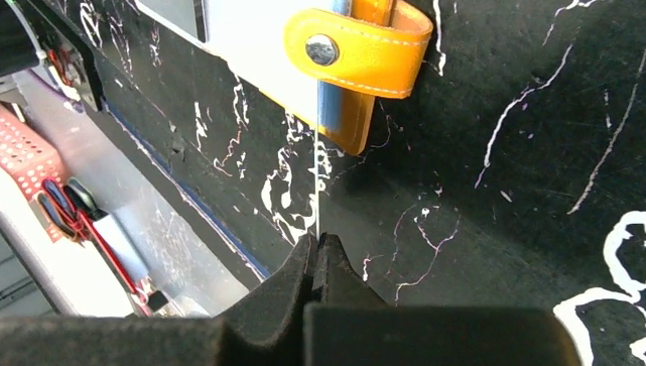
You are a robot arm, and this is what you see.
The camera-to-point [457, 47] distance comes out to 12.3 centimetres.
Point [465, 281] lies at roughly 16.9 centimetres from the camera.
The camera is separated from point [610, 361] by 13.7 centimetres.
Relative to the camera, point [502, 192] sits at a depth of 13.6 centimetres.
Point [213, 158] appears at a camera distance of 28.9 centimetres.
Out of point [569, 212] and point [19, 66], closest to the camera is point [569, 212].
